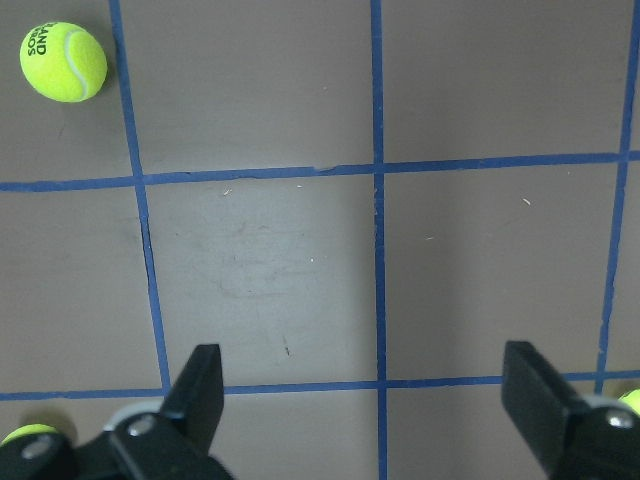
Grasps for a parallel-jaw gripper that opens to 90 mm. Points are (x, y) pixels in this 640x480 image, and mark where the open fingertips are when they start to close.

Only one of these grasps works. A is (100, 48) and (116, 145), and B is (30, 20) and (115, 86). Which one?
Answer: B

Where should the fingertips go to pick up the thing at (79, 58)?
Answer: [[63, 114], [72, 11]]

